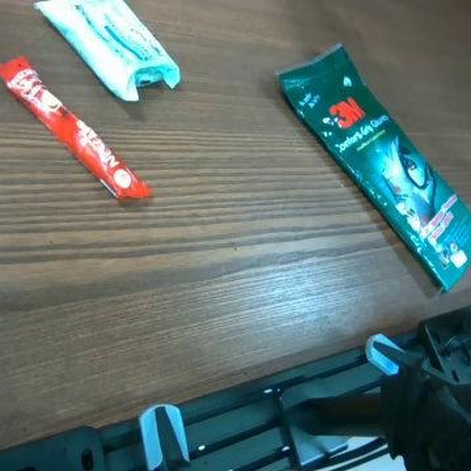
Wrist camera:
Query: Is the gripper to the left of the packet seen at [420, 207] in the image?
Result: yes
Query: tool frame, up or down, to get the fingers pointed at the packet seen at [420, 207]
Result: down
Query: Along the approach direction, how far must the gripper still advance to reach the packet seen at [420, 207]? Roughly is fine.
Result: ~36 cm
